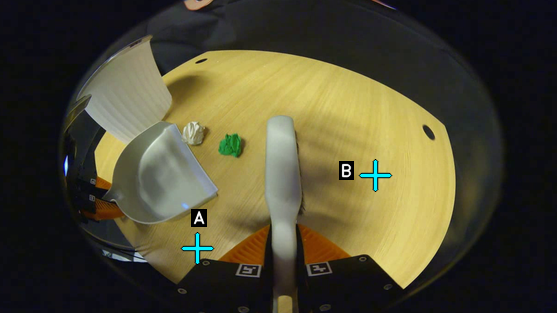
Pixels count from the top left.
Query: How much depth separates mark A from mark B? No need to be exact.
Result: 4 cm
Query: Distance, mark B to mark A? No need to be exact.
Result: 26 cm
